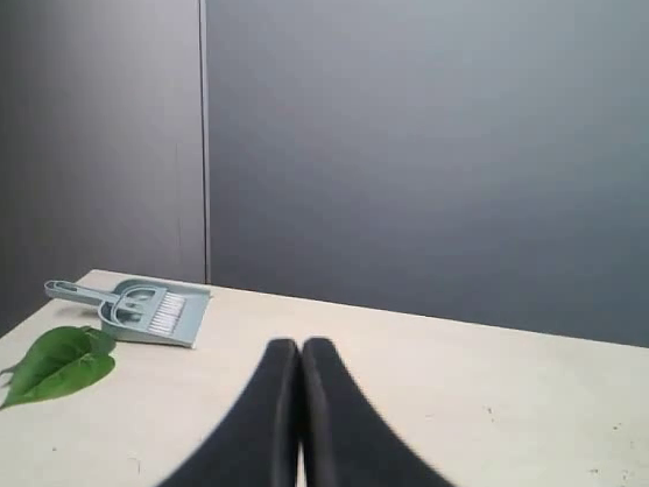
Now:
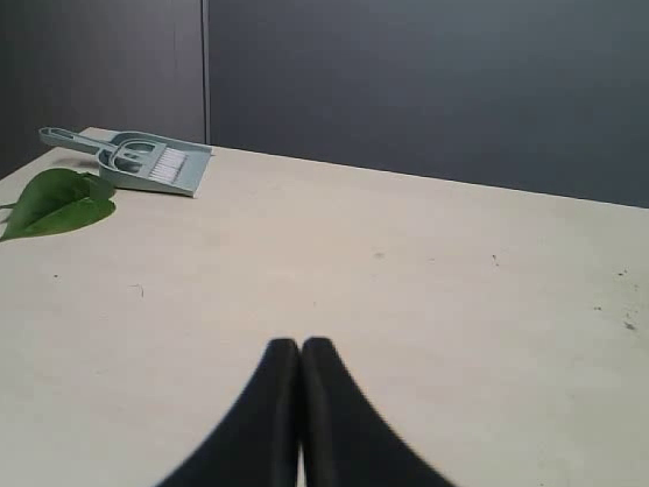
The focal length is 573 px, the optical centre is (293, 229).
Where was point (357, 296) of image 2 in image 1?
hidden
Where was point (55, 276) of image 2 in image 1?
[53, 450]
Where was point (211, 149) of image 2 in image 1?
[210, 290]
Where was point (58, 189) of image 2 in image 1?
[60, 348]
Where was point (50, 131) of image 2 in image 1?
[55, 284]
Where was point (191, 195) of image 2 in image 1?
[190, 346]
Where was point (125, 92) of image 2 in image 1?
[129, 221]
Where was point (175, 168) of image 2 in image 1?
[174, 315]
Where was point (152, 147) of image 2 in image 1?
[152, 293]
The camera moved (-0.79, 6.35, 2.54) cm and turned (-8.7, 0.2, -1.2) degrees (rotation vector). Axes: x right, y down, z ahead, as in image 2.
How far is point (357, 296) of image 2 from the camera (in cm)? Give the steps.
Match in image 1: hidden, so can't triangulate
Estimated depth: about 46.5 cm
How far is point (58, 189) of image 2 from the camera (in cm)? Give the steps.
Match in image 1: (60, 348)
Lens distortion: small
Without the rotation = (60, 348) rotated by (8.7, -0.2, 1.2) degrees = (61, 255)
Parallax in y = 255 - 189 = 66 px
Pixels from centre = 255 - 229 = 26 px
Depth = (focal length * move down - pixels from centre * move ahead) / parallax = (573 * 6.35 - 26 * 2.54) / 66 = (3638.55 - 66.04) / 66 = 3572.51 / 66 = 54.1 cm
